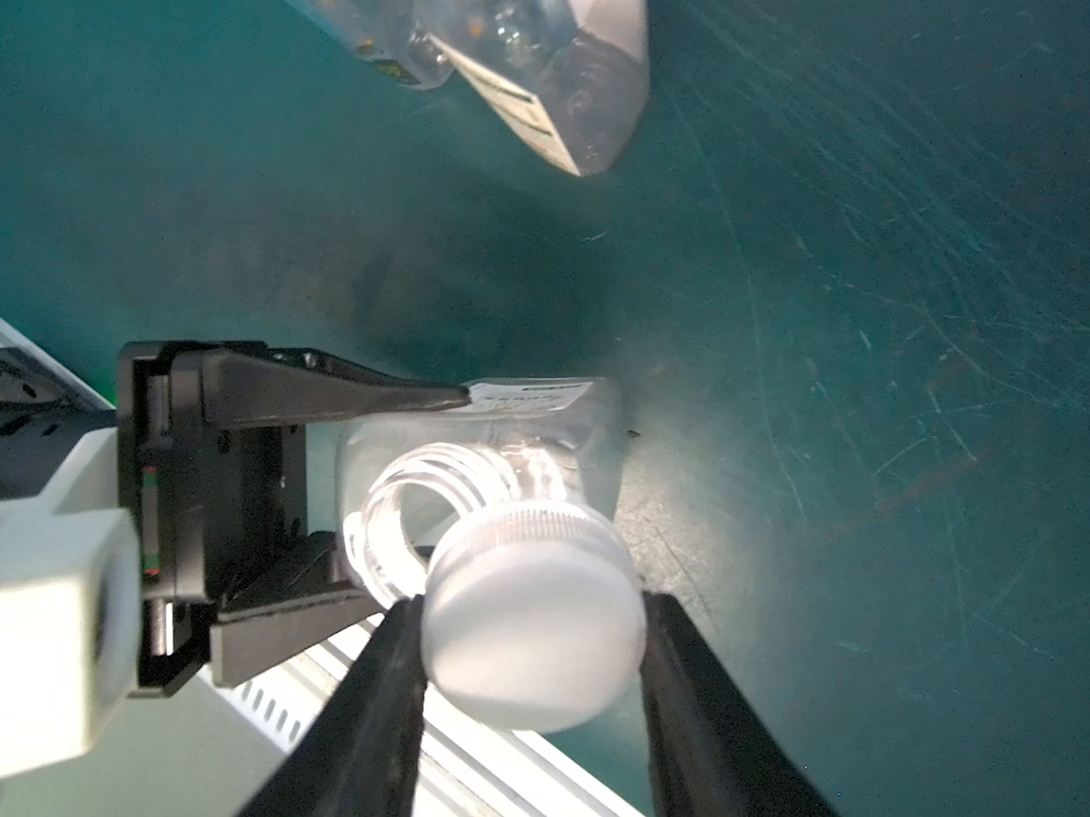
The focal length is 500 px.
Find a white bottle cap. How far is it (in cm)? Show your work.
Pixel: (534, 609)
Opposite edges: (422, 615), (644, 615)
Apparent span = 644 - 422 = 222 px
True span ≈ 3.6 cm
Distance from the camera = focal length × true span / apparent span = 500 × 3.6 / 222 = 8.1 cm
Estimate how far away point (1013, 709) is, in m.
0.232
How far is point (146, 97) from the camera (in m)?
0.346
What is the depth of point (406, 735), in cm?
8.3
